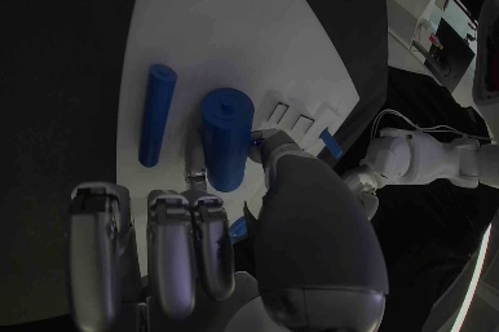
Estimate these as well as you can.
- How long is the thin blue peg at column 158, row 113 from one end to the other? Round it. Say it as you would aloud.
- Five centimetres
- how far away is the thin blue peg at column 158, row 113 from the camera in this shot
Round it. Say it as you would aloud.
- Eight centimetres
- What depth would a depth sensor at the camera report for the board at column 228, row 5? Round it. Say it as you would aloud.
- Eight centimetres
